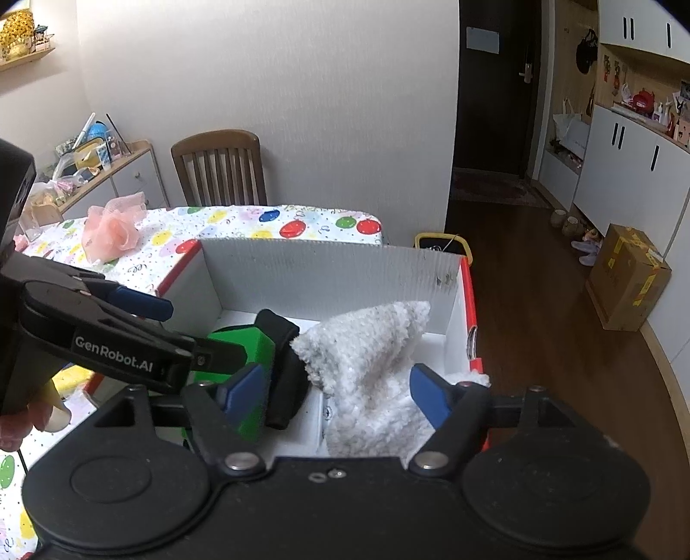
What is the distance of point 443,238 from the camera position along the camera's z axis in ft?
4.246

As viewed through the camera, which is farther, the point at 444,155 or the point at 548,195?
the point at 548,195

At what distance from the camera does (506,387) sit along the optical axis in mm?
1048

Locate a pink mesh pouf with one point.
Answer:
[112,231]

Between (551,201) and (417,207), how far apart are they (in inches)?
66.03

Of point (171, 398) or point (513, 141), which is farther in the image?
point (513, 141)

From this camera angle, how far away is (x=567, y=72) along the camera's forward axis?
1619 mm

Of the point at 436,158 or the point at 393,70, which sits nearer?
the point at 393,70

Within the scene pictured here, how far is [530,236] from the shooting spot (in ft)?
5.917

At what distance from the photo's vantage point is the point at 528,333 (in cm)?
123.2

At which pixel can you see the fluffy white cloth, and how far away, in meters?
[371, 349], 0.232 meters

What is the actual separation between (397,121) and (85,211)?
1.162 meters

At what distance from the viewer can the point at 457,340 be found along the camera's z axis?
0.250 m

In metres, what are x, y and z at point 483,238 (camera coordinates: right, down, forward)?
(0.881, -0.337, 1.799)

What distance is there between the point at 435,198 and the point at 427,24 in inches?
27.74

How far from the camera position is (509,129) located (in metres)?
2.227

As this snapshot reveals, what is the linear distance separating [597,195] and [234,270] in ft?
7.288

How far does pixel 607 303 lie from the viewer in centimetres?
116.3

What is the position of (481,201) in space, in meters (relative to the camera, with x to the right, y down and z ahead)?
(1.056, -0.682, 2.149)
